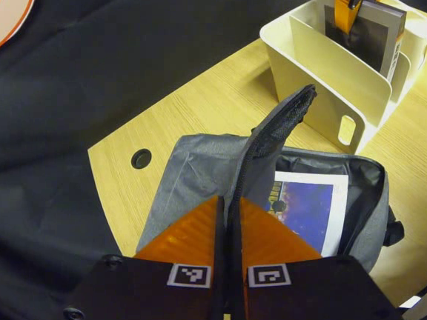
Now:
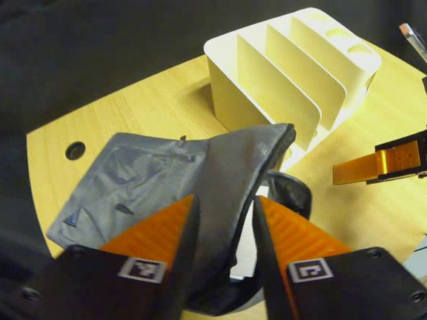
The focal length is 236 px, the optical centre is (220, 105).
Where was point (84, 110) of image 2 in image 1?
[142, 116]
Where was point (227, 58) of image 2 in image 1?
[284, 41]
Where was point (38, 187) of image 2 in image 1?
[107, 199]
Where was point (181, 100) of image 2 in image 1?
[240, 91]
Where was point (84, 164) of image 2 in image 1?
[153, 171]
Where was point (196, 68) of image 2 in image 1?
[249, 57]
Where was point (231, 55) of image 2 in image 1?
[287, 38]
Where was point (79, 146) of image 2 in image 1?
[144, 153]
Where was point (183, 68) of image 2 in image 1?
[235, 59]
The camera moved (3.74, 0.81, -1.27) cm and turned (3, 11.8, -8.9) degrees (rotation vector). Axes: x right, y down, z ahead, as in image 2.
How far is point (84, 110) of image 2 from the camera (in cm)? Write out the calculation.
In image 1: (142, 116)
Lens distortion: too large to triangulate
Depth by eye: about 59.4 cm
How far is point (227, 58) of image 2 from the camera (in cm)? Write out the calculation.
In image 1: (284, 41)
Lens distortion: too large to triangulate
Depth by eye: about 48.9 cm
